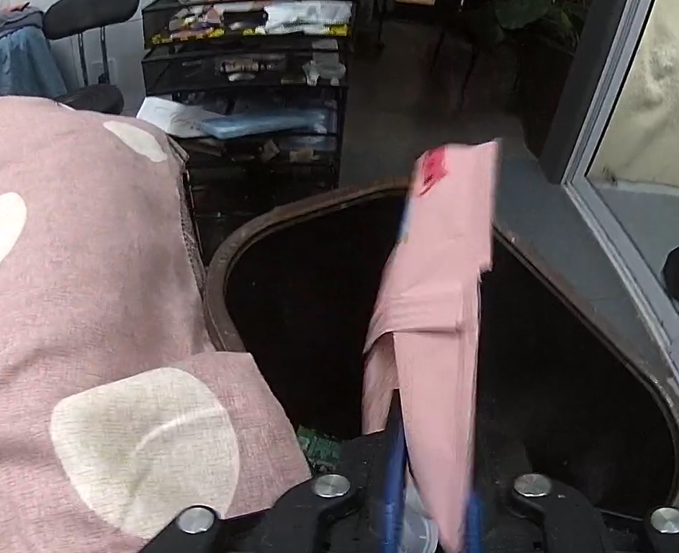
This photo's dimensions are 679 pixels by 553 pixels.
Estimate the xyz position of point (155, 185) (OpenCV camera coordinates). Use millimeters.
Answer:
(-142, -67, 310)

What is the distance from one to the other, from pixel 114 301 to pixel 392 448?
0.160m

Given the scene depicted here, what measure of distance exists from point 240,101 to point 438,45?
255.9cm

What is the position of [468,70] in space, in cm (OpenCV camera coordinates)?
(77.7, -134.5, 256.5)

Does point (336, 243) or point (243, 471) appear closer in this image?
point (243, 471)

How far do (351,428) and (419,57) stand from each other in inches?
113.66

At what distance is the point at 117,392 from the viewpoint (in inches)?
5.44

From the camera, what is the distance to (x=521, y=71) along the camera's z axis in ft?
6.328

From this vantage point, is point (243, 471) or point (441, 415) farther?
point (243, 471)

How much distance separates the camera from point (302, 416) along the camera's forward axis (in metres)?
0.455

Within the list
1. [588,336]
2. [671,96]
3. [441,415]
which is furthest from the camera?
[671,96]

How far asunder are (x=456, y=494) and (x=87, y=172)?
276 millimetres

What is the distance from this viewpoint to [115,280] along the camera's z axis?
0.202 metres

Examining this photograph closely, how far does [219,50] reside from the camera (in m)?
0.596

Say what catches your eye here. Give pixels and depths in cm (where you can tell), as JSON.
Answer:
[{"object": "black bin", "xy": [677, 440], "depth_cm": 18.8}, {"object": "pink dotted cloth", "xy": [36, 311]}, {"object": "pink snack bag", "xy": [432, 325], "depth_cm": 9.1}]

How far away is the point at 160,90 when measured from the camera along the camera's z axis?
24.90 inches

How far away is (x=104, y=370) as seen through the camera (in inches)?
6.33

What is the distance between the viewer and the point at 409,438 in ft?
0.297
